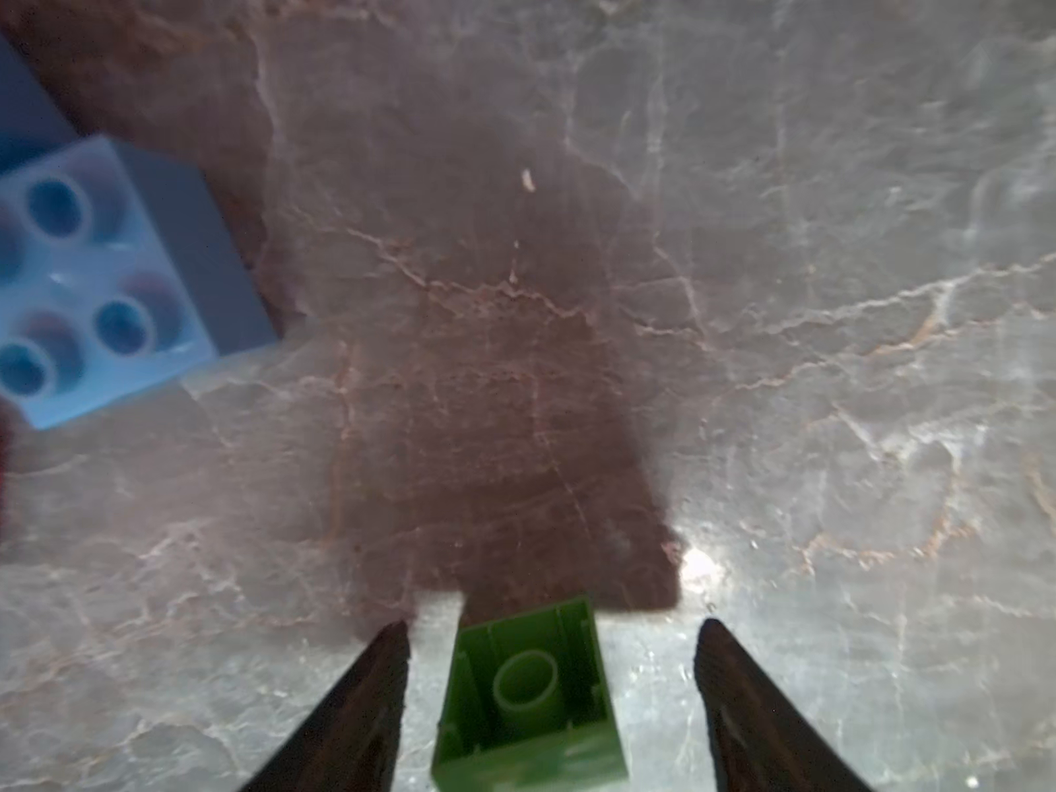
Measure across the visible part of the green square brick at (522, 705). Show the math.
Actual size ≈ 3.1 cm
Opposite edges: (440, 724), (607, 687)
Size in pixels = √((607 - 440)² + (724 - 687)²) = 171 px
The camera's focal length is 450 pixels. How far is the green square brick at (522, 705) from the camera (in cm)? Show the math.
Distance from the camera = focal length × actual size / size in pixels = 450 × 3.1 / 171 = 8.2 cm
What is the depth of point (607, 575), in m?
0.102
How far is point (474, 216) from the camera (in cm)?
8.5
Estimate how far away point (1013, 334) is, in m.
0.096
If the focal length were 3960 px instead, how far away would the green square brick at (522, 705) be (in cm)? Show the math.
Distance from the camera = focal length × actual size / size in pixels = 3960 × 3.1 / 171 = 71.8 cm
